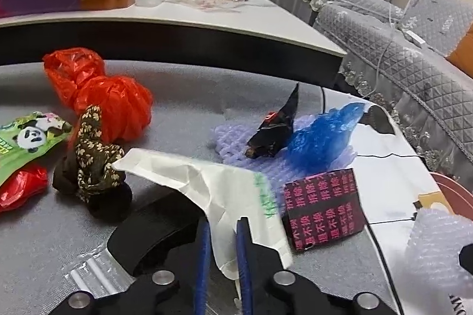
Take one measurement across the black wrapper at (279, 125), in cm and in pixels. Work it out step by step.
Physical span: about 2.7 cm
Edges: (267, 116), (291, 135)
Apparent span = sqrt((291 - 267)^2 + (135 - 116)^2) = 31 px
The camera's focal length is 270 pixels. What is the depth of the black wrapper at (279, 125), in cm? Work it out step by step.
Depth = focal length * physical span / apparent span = 270 * 2.7 / 31 = 23.5 cm
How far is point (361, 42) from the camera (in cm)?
102.7
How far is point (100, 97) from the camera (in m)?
0.201
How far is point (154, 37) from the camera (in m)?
0.286
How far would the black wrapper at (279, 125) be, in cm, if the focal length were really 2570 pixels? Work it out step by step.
Depth = focal length * physical span / apparent span = 2570 * 2.7 / 31 = 223.8 cm
